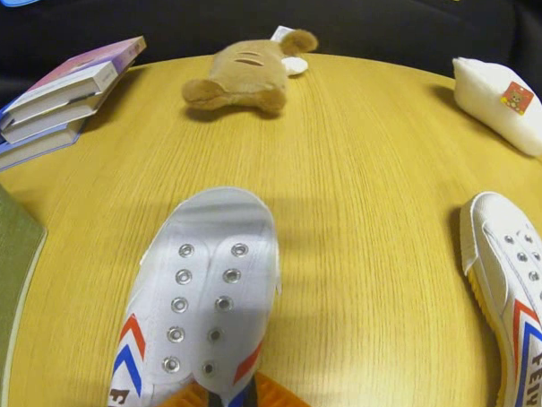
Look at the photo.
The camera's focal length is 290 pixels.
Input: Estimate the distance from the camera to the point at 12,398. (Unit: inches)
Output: 4.5 in
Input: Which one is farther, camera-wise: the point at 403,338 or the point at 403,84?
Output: The point at 403,84
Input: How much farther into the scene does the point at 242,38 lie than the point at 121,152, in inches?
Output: 9.4 in
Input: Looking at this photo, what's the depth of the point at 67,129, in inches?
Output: 12.5 in
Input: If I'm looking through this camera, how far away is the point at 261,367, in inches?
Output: 6.1 in
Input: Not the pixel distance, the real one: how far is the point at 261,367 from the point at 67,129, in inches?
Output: 15.4 in
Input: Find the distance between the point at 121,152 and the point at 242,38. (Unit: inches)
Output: 17.4 in
